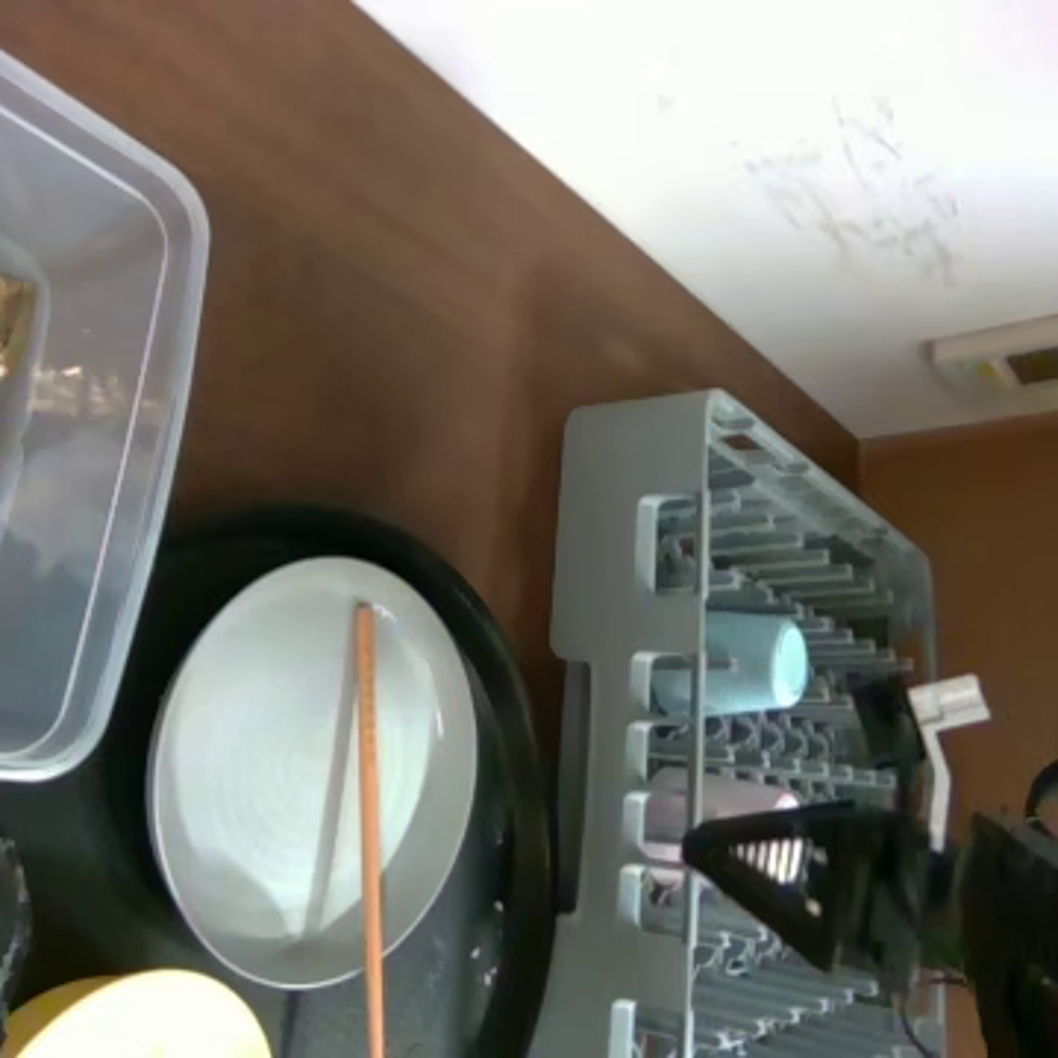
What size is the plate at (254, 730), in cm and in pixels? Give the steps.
Physical size ≈ 18.7 cm
Edge pixels: (311, 559), (311, 985)
Apparent size = 985 − 559 = 426 px
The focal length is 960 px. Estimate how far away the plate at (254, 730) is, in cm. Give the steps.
Distance from the camera = focal length × physical size ÷ apparent size = 960 × 18.7 ÷ 426 = 42.1 cm
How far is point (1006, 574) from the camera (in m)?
0.99
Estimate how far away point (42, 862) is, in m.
0.35
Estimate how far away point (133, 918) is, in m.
0.37
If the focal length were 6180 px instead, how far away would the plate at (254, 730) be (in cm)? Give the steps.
Distance from the camera = focal length × physical size ÷ apparent size = 6180 × 18.7 ÷ 426 = 271.3 cm
